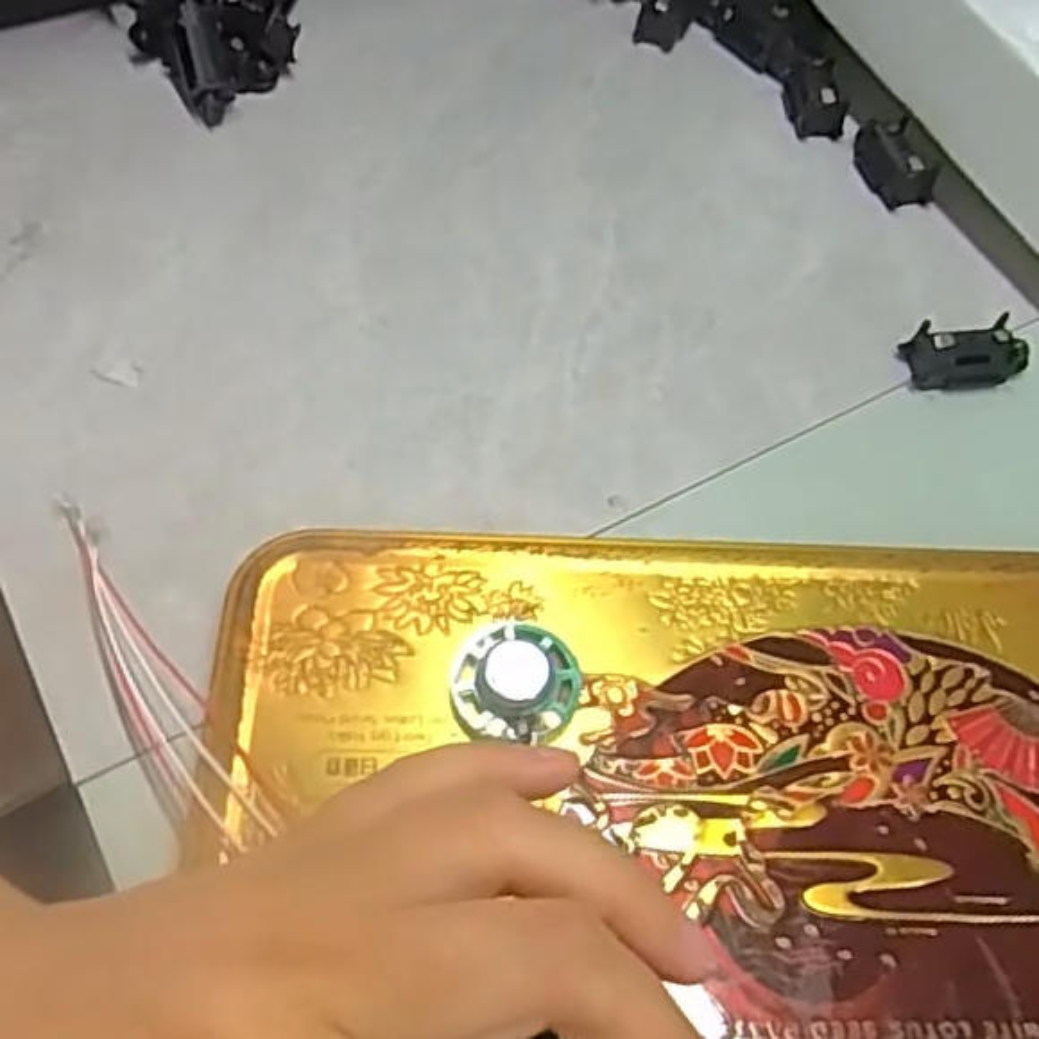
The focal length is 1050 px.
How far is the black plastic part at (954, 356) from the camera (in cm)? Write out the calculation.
Edge pixels: (898, 359), (1028, 346)
Physical span ≈ 3.7 cm
Span in pixels = √((1028 - 898)² + (359 - 346)²) = 131 px
Depth = focal length × physical span / span in pixels = 1050 × 3.7 / 131 = 29.7 cm
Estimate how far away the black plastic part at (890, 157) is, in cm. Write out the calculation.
Edge pixels: (869, 119), (922, 206)
Physical span ≈ 3.3 cm
Span in pixels = √((922 - 869)² + (206 - 119)²) = 102 px
Depth = focal length × physical span / span in pixels = 1050 × 3.3 / 102 = 34.0 cm
